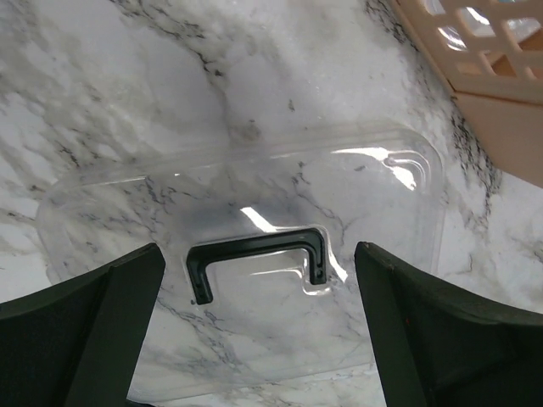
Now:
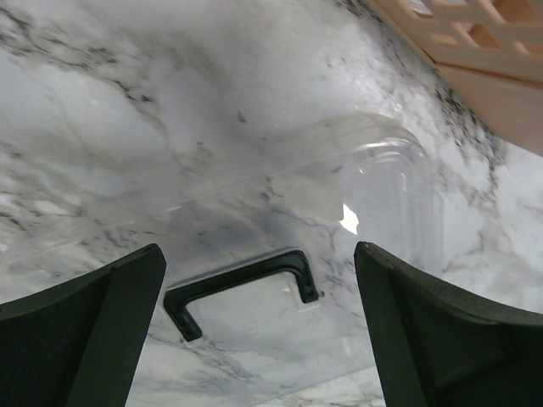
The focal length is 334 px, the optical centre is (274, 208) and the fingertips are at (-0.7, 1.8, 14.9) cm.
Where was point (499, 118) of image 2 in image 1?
[501, 145]
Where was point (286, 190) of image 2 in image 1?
[313, 178]
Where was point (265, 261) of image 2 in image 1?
[285, 234]
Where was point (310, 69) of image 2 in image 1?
[354, 77]
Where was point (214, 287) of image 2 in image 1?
[235, 251]
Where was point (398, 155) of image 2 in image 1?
[415, 160]
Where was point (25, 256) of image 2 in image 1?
[71, 194]
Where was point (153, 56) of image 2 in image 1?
[234, 39]
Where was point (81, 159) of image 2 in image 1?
[148, 114]
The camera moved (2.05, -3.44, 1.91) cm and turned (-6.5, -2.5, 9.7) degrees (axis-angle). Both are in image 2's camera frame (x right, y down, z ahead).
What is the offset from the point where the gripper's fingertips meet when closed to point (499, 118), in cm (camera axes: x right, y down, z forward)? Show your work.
Same point in image 1: (501, 145)
Lens distortion: small
Corrected for the turn = (501, 145) rotated by (6.5, 2.5, -9.7) degrees = (513, 60)
Disparity in y = 60 - 118 = -58 px
Pixels from centre = 60 - 208 = -148 px
Depth = (focal length * move down - pixels from centre * move ahead) / disparity = (334 * (-3.44) - (-148) * 1.91) / (-58) = (-1148.96 - (-282.68)) / (-58) = -866.28 / (-58) = 14.9 cm
Right of the camera ~ 10.2 cm
Down from the camera ~ -4.1 cm
Offset = (right, down, depth) - fingertips = (10.2, -4.1, 14.9) - (-0.7, 1.8, 14.9) = (10.9, -5.9, 0.0) cm
If I closed now, would that point be between the fingertips? no
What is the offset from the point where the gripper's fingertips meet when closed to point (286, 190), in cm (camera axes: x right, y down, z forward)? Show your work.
Same point in image 1: (313, 178)
Lens distortion: small
Corrected for the turn = (313, 178) rotated by (6.5, 2.5, -9.7) degrees = (320, 132)
Disparity in y = 132 - 190 = -58 px
Pixels from centre = 132 - 208 = -76 px
Depth = (focal length * move down - pixels from centre * move ahead) / disparity = (334 * (-3.44) - (-76) * 1.91) / (-58) = (-1148.96 - (-145.16)) / (-58) = -1003.8 / (-58) = 17.3 cm
Right of the camera = (x - centre x) * depth / focal length = (286 - 274) * 17.3 / 334 = 0.6 cm
Down from the camera = (y - centre y) * depth / focal length = (190 - 208) * 17.3 / 334 = -0.9 cm
Offset = (right, down, depth) - fingertips = (0.6, -0.9, 17.3) - (-0.7, 1.8, 14.9) = (1.3, -2.7, 2.4) cm
If I closed now, would that point be between the fingertips? no
